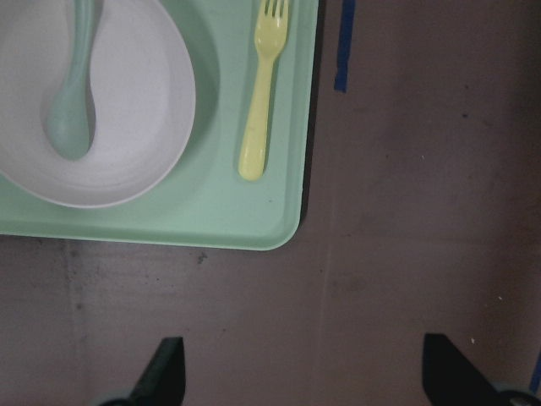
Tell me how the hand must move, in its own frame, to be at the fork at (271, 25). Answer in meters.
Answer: 0.014 left, 0.184 up and 0.174 forward
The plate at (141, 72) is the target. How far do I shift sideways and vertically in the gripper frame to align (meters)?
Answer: 0.123 left and 0.150 up
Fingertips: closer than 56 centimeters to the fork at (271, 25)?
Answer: yes
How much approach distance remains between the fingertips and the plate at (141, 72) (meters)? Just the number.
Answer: 0.182
